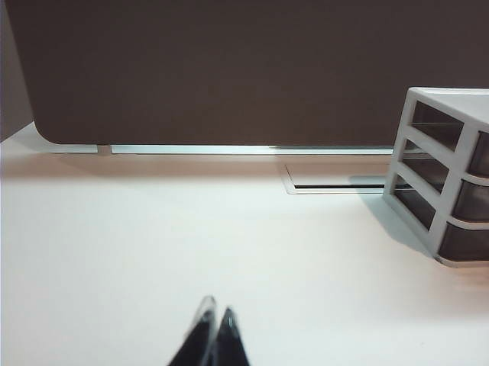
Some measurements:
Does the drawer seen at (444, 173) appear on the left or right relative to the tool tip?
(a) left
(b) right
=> b
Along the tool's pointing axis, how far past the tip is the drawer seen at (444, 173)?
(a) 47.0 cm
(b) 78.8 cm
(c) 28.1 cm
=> c
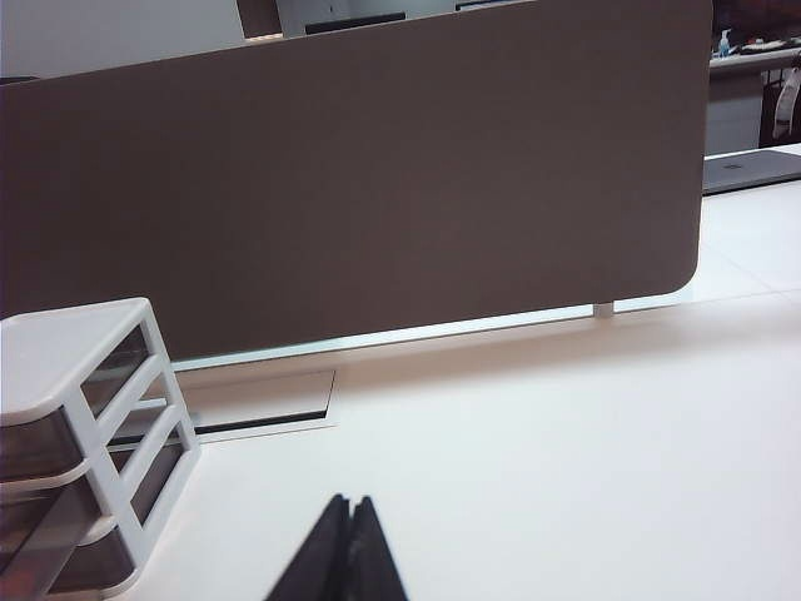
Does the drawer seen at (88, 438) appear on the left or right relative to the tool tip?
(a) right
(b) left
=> b
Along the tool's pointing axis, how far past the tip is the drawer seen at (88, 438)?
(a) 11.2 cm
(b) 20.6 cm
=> b
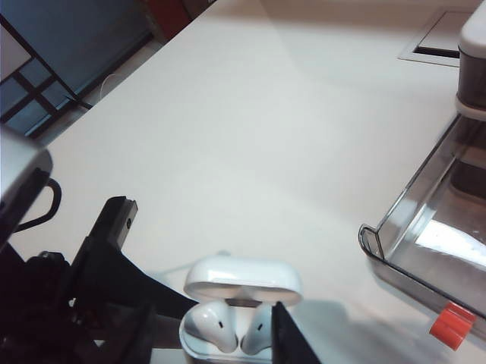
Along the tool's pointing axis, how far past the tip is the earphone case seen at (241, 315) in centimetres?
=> 2.1 cm
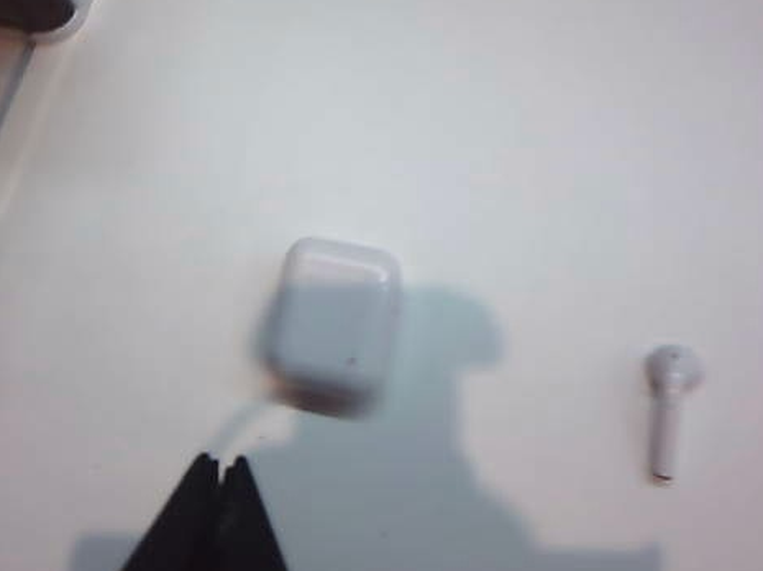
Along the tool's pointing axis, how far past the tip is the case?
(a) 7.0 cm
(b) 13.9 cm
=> b
